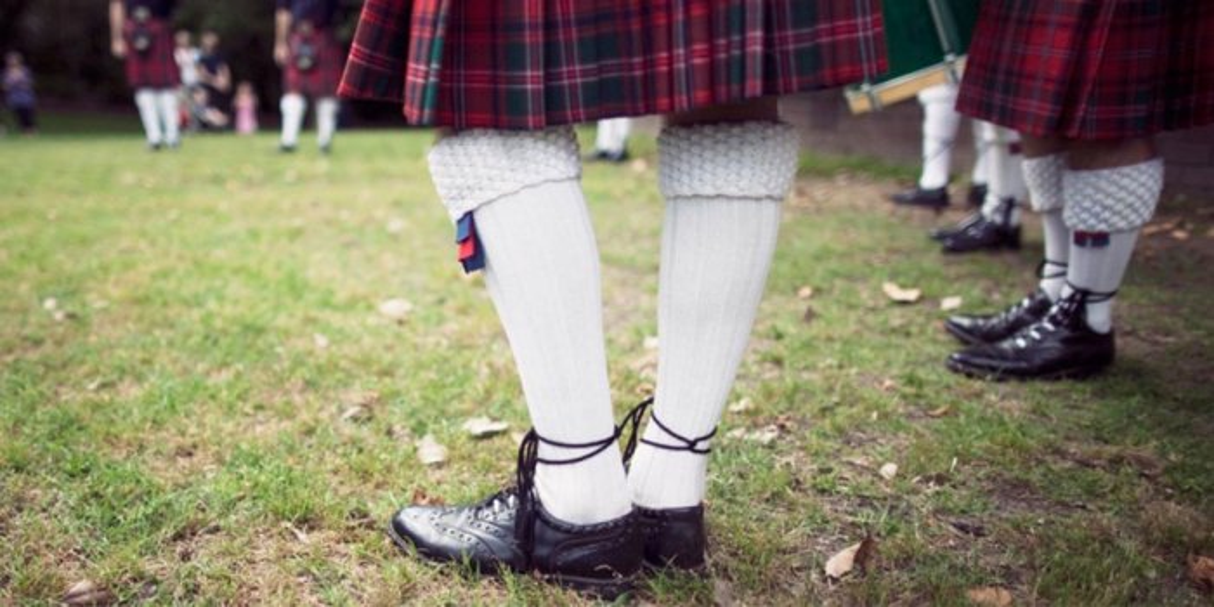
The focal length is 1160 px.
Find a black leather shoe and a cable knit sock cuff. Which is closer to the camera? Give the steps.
Black leather shoe: pixel (528, 535), depth ≈ 130.2 cm
Cable knit sock cuff: pixel (500, 165), depth ≈ 114.5 cm
Compare the depths: 114.5 < 130.2
Answer: cable knit sock cuff
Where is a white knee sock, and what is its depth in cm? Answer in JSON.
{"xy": [545, 299], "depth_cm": 117.2}
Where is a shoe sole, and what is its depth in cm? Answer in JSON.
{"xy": [548, 578], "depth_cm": 129.7}
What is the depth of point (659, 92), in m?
1.139
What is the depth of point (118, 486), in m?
1.532
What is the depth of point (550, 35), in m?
1.123
